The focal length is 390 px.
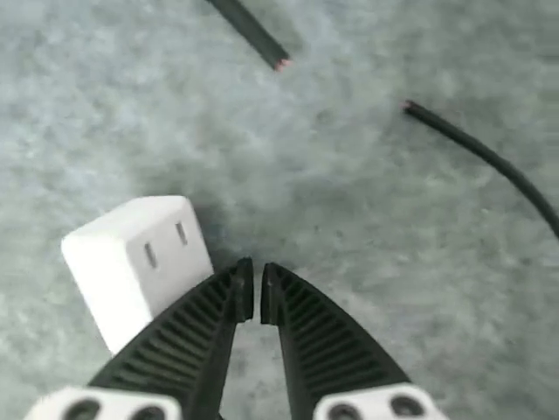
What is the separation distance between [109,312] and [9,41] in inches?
3.08

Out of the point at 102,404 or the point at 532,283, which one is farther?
the point at 532,283

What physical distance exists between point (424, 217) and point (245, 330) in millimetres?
69

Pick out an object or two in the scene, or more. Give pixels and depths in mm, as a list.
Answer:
- white outlet socket (141, 262): 95 mm

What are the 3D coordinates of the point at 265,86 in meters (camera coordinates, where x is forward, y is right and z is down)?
(0.111, -0.006, -0.035)

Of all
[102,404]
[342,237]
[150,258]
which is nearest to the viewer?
[102,404]

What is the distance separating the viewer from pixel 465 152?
11.6 cm

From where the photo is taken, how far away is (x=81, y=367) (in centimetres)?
13.5

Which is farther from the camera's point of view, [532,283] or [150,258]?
[532,283]

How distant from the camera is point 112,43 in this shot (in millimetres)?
107

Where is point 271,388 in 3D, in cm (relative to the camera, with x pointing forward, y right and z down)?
(13.9, -0.6, 6.2)

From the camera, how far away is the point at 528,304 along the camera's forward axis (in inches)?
5.16

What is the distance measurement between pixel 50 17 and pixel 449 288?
0.14 metres

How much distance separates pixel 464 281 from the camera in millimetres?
128

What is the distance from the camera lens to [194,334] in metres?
0.09

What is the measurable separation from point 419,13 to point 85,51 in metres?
0.09

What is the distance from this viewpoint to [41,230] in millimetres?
121

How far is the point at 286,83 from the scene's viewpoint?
4.36 inches
